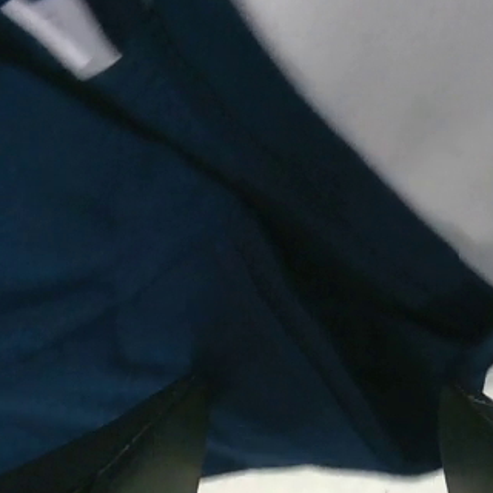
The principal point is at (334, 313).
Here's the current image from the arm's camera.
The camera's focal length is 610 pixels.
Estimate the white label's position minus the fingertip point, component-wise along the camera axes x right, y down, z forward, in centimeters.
[-4.5, -6.9, -4.3]

